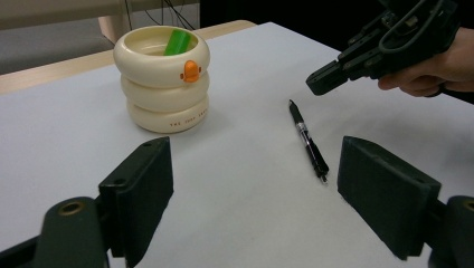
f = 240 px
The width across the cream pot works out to 9.4 centimetres.
